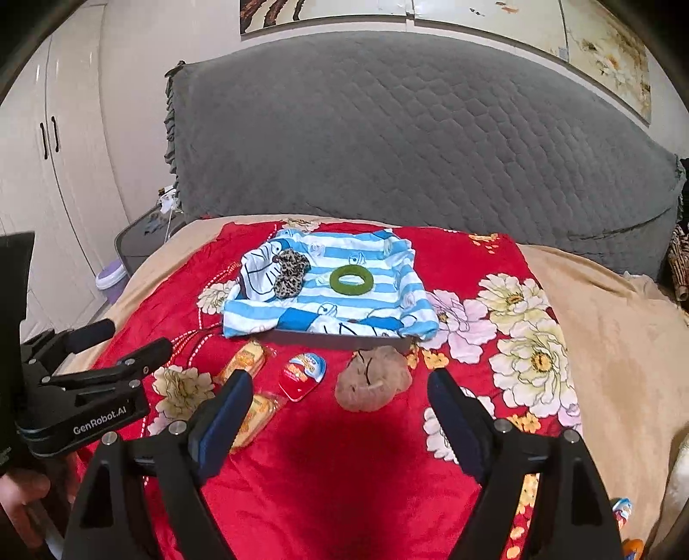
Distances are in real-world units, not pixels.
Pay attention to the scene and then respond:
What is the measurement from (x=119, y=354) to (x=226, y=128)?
70.0cm

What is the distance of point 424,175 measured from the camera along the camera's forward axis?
2.105ft

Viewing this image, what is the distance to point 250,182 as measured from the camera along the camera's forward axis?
0.73m

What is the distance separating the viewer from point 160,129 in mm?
901

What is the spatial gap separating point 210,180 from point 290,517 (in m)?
0.92

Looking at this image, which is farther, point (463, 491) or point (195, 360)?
point (195, 360)

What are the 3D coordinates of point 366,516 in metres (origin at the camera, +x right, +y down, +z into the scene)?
(0.025, 0.230, 0.211)

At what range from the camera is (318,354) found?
0.39 m

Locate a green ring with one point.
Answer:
[351,280]

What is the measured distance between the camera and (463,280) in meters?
0.48

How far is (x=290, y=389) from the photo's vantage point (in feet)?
1.07

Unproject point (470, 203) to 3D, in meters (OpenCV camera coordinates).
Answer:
(0.364, -0.276, 0.653)

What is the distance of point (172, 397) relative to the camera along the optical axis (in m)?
0.33

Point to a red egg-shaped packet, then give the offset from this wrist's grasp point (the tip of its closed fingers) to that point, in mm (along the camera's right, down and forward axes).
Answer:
[302,371], offset (-52, 55, 199)

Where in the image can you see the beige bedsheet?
[616,345]

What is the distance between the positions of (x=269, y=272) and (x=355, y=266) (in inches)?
6.92

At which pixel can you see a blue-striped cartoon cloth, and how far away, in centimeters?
(336,302), 46.5 centimeters

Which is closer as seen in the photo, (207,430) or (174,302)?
(207,430)

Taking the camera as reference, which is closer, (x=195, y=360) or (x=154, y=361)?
(x=154, y=361)

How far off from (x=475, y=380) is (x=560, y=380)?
5.67 inches

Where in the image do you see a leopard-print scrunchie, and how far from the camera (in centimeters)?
(291, 272), 48.7 centimeters

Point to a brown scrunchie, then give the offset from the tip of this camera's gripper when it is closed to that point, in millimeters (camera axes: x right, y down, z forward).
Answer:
(373, 379), offset (36, 59, 180)

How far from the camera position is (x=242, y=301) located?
1.291 ft
